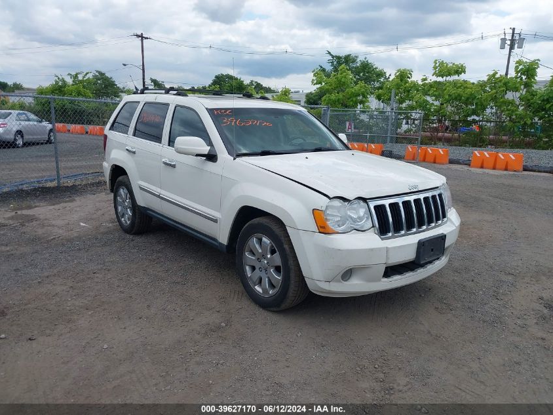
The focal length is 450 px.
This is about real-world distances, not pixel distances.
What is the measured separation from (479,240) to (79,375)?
5.38 m

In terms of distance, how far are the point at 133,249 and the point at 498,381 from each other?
4.27m

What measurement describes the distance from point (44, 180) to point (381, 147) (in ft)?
35.4

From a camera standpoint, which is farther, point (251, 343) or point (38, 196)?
point (38, 196)

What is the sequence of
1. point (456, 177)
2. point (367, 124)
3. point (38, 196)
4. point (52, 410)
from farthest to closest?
point (367, 124)
point (456, 177)
point (38, 196)
point (52, 410)

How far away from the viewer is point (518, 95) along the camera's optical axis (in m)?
20.6

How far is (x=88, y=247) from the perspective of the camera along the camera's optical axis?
5721mm

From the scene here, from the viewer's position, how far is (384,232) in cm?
355

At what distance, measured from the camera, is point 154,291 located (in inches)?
175

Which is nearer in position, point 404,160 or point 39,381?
point 39,381

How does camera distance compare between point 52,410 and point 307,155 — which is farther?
point 307,155

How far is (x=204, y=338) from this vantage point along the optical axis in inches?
141

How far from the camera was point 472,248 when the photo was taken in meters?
5.96

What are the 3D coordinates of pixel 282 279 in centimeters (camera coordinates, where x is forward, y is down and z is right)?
(373, 60, 5)

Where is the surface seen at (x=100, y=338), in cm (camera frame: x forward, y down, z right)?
(354, 104, -139)

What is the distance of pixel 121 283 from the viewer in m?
4.61

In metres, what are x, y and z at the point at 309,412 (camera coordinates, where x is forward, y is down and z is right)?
(2.78, 1.27, 0.21)

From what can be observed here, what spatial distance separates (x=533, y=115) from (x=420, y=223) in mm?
18977

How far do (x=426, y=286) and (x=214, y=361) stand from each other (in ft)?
8.17

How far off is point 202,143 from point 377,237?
185 cm

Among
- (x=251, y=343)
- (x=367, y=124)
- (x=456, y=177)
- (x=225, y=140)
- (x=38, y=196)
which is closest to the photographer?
(x=251, y=343)

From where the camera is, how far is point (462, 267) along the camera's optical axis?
17.3 feet

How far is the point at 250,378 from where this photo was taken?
10.1 ft
